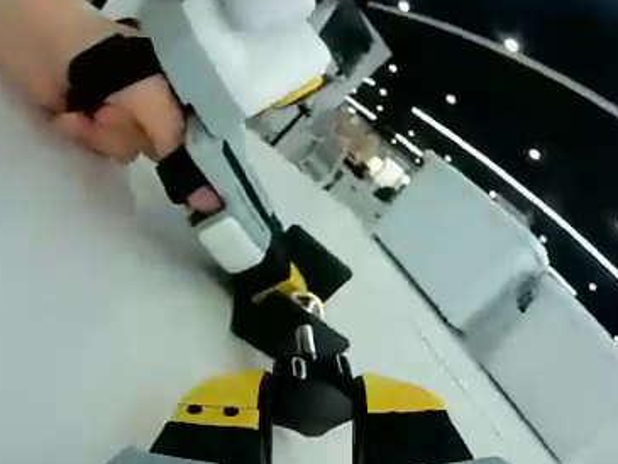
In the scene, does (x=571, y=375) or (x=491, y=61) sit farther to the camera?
(x=491, y=61)

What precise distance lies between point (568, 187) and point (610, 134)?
1.387 meters

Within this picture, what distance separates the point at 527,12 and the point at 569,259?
3743 mm

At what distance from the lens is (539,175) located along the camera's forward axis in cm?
421.0

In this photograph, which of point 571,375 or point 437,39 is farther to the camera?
point 437,39

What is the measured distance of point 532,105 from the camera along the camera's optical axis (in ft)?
11.154

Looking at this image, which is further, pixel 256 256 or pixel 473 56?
pixel 473 56

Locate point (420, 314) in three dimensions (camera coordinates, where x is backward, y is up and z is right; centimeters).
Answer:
(-62.1, -15.3, 20.3)

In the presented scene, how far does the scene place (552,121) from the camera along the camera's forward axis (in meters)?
3.279

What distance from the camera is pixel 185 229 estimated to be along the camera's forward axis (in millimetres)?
205

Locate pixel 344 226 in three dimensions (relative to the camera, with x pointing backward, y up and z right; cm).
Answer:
(-70.6, 1.2, 7.0)

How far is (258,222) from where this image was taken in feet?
0.574

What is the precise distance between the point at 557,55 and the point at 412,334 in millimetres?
3346

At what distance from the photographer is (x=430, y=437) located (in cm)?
7.1

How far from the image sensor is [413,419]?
0.079 metres

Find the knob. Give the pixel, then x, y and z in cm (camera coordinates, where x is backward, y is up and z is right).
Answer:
(303, 397), at (-11.1, -5.6, -0.2)

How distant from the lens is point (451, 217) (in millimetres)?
825

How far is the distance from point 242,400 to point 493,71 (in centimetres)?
453.6
